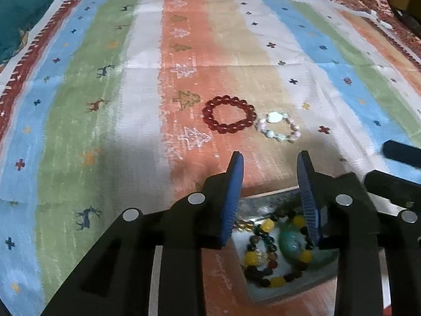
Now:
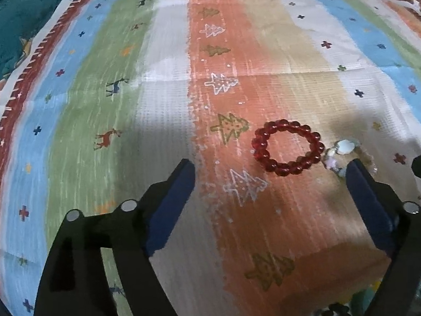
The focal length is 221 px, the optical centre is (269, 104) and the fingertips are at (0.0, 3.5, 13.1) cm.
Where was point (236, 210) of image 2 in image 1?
[186, 152]
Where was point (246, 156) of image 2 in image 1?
[197, 119]
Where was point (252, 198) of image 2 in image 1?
[198, 145]
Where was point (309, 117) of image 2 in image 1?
[248, 96]
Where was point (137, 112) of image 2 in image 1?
[120, 88]
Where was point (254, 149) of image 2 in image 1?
[203, 114]
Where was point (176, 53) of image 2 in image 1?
[151, 48]
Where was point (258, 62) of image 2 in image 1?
[213, 57]
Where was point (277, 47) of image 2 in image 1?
[229, 46]
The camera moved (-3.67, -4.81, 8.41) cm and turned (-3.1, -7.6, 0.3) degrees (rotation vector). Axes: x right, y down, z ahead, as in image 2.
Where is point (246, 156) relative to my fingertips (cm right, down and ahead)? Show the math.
In image 1: (197, 119)
Lens distortion: small
Corrected for the turn = (197, 119) rotated by (3.1, 7.6, -0.3) degrees = (228, 107)
Shift in y = 107 - 156 = -49 px
Pixels from centre = 107 - 104 = 3 px
Depth = (focal length × move down - pixels from centre × move ahead) / shift = (221 × (-4.81) - 3 × 8.41) / (-49) = (-1063.01 - 25.23) / (-49) = -1088.24 / (-49) = 22.2 cm
Right of the camera = (x - centre x) × depth / focal length = (246 - 269) × 22.2 / 221 = -2.3 cm
Down from the camera = (y - centre y) × depth / focal length = (156 - 104) × 22.2 / 221 = 5.2 cm
Offset = (right, down, depth) - fingertips = (-2.3, 5.2, 22.2) - (0.0, 3.5, 13.1) = (-2.3, 1.7, 9.1) cm
Between the fingers? no
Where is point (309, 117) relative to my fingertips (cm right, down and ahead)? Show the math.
In image 1: (248, 96)
Lens distortion: small
Corrected for the turn = (248, 96) rotated by (3.1, 7.6, -0.3) degrees = (277, 84)
Shift in y = 84 - 117 = -33 px
Pixels from centre = 84 - 104 = -20 px
Depth = (focal length × move down - pixels from centre × move ahead) / shift = (221 × (-4.81) - (-20) × 8.41) / (-33) = (-1063.01 - (-168.2)) / (-33) = -894.81 / (-33) = 27.1 cm
Right of the camera = (x - centre x) × depth / focal length = (309 - 269) × 27.1 / 221 = 4.9 cm
Down from the camera = (y - centre y) × depth / focal length = (117 - 104) × 27.1 / 221 = 1.6 cm
Offset = (right, down, depth) - fingertips = (4.9, 1.6, 27.1) - (0.0, 3.5, 13.1) = (4.9, -1.9, 14.0) cm
Between the fingers? no
